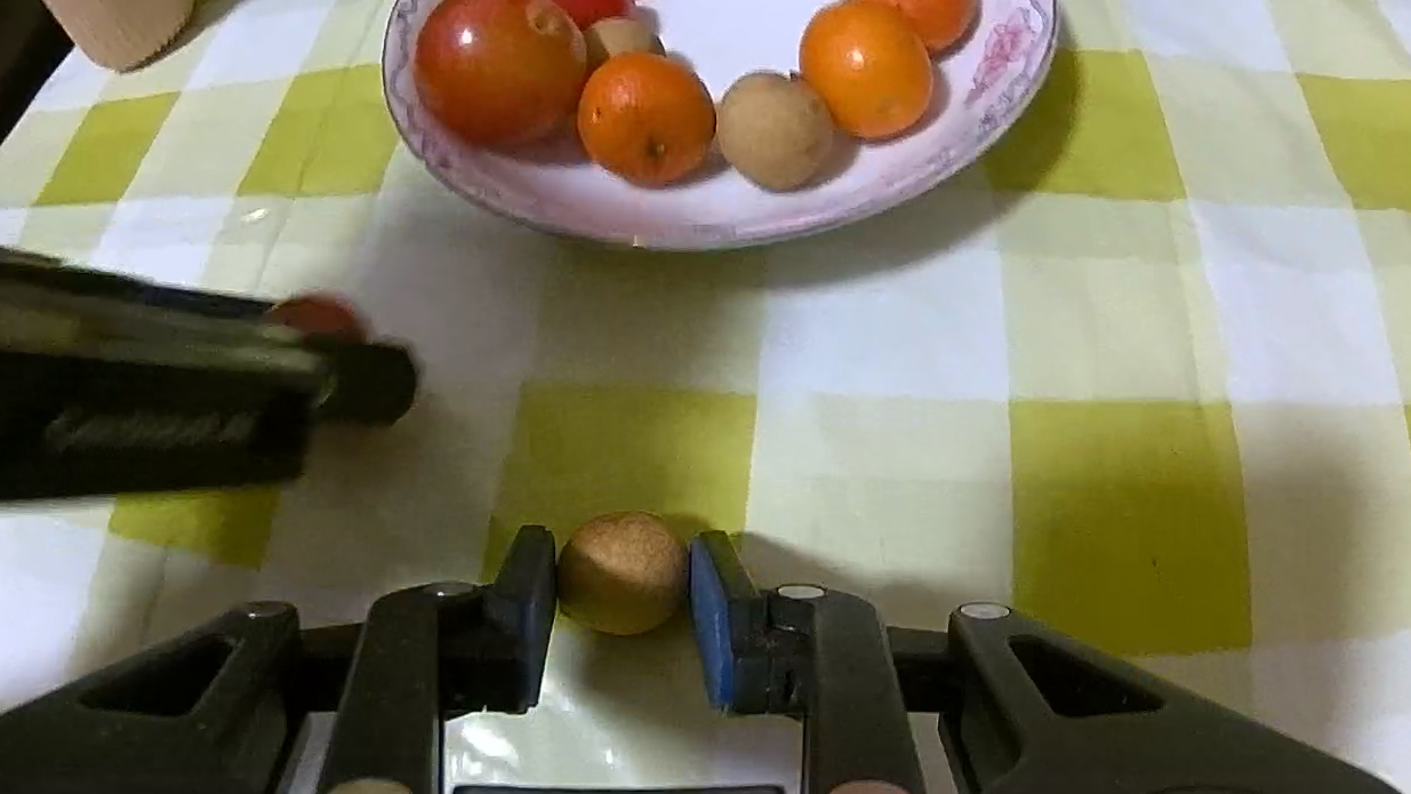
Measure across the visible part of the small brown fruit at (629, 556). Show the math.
True span ≈ 2.2 cm
Endpoints: (618, 636), (636, 511)
Span in pixels = sqrt((636 - 618)^2 + (636 - 511)^2) = 126 px
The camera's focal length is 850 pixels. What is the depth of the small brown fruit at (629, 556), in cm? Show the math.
Distance = focal length * true span / span in pixels = 850 * 2.2 / 126 = 14.8 cm
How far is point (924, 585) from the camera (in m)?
0.159
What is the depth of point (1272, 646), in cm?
13.1
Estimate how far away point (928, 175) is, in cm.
16.3
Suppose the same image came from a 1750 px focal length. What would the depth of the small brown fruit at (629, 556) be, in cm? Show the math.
Distance = focal length * true span / span in pixels = 1750 * 2.2 / 126 = 30.6 cm
